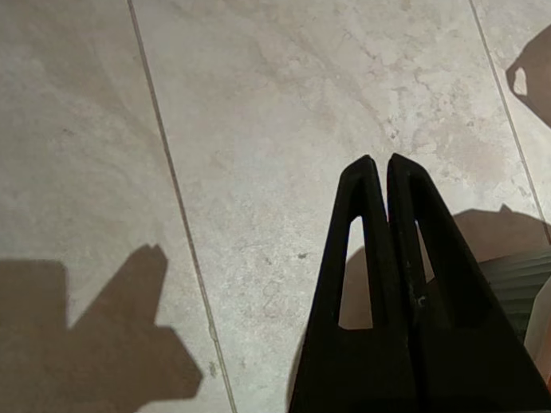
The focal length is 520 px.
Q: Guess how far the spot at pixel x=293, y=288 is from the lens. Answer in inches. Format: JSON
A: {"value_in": 15.1}
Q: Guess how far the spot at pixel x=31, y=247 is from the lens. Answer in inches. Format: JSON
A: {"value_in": 13.6}
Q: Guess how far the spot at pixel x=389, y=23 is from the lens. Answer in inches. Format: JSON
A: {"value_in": 17.3}
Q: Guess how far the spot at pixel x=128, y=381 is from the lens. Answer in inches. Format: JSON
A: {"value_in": 13.6}
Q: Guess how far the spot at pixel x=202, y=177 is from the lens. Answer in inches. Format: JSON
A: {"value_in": 15.0}
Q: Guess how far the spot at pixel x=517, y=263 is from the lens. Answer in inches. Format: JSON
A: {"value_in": 15.1}
